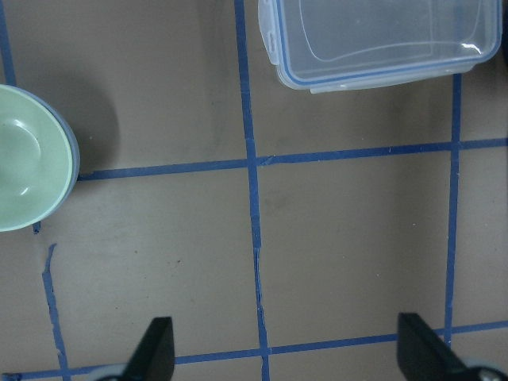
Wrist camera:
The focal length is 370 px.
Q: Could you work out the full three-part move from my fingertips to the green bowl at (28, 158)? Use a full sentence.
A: From the current fingertip position, the green bowl at (28, 158) is reached by moving 25.5 centimetres to the left, 6.6 centimetres up and 23.9 centimetres forward.
